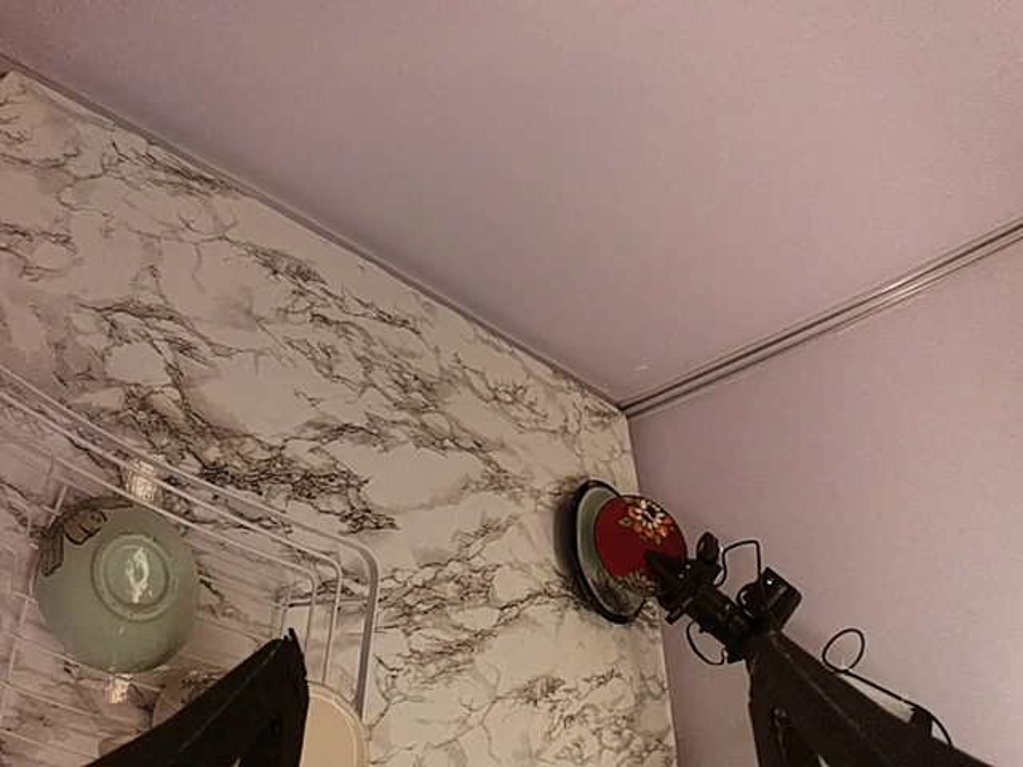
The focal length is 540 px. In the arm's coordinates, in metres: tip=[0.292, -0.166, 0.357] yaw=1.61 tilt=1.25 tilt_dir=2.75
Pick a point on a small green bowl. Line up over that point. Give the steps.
Small green bowl: pixel (115, 568)
Going straight down, the gripper lands at: (152, 661)
Gap right in the image ≈ -0.039 m
Gap up in the image ≈ 0.047 m
Image right, in the arm's axes = (cos(yaw), sin(yaw)) = (cos(1.61), sin(1.61)) = (-0.039, 0.999)
Image up, in the arm's axes = (-sin(yaw), cos(yaw)) = (-0.999, -0.039)
Move = gap right × image right + gap up × image up = -0.039 × (-0.039, 0.999) + 0.047 × (-0.999, -0.039) = (-0.045, -0.041) m
New position = tip + move = (0.292, -0.166) + (-0.045, -0.041) = (0.247, -0.207) m
Distance to move = √((-0.045)² + (-0.041)²) = 0.061 m
Lined up before moving (within 0.02 m)? 0.061 ≥ 0.02, so no
